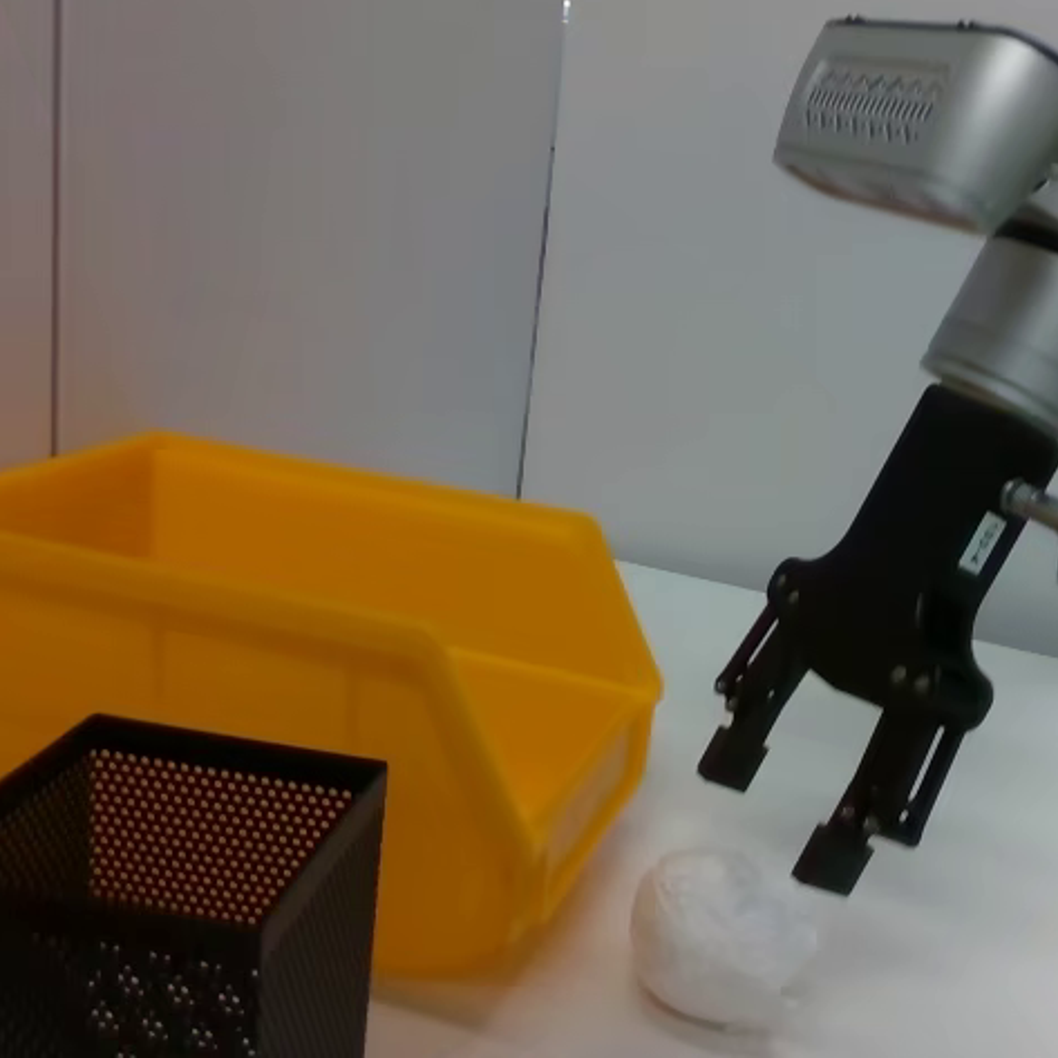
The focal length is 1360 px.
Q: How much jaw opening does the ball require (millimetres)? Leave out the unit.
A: 55
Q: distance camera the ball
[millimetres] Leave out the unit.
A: 420
